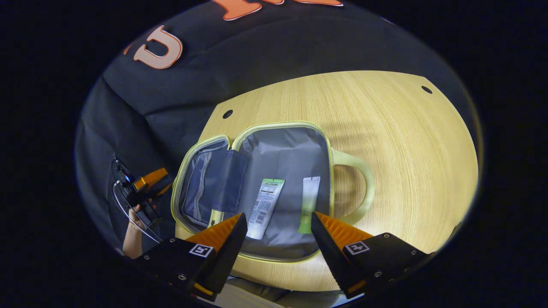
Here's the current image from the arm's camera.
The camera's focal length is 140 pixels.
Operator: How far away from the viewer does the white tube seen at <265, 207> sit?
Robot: That's 25.0 cm.
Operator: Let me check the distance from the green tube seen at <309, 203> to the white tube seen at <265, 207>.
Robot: roughly 8.5 cm
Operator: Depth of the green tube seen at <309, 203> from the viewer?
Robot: Roughly 23.2 cm.
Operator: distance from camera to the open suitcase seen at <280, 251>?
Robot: It's about 19.9 cm away.
